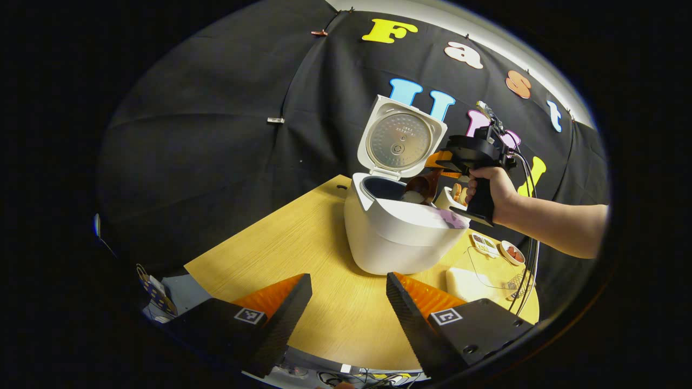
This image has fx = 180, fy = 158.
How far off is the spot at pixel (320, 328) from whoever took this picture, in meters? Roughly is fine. 0.20
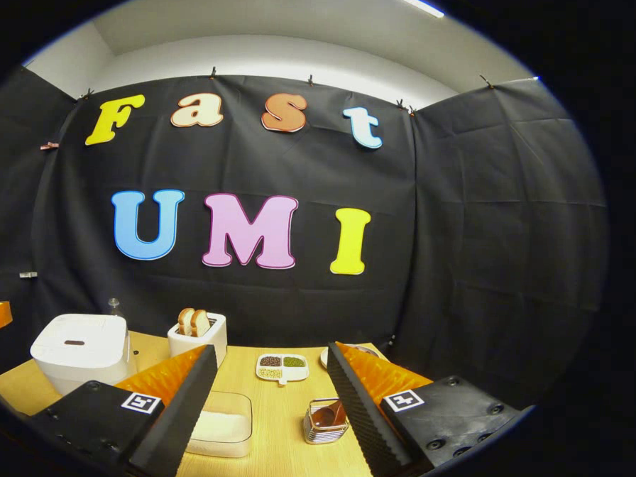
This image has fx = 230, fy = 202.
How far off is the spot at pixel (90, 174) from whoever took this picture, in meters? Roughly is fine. 0.53
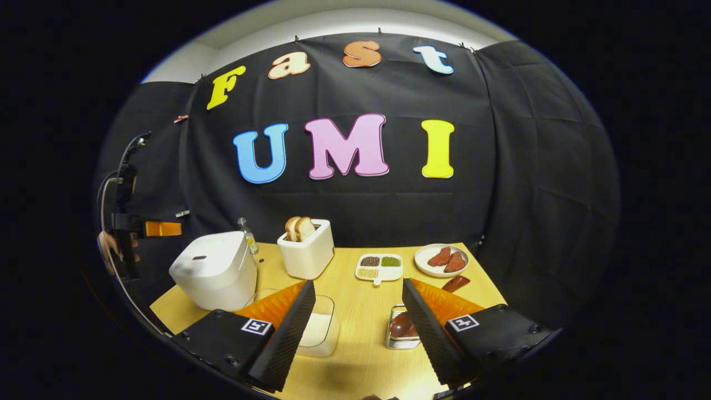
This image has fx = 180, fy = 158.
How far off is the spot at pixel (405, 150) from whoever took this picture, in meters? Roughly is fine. 0.71
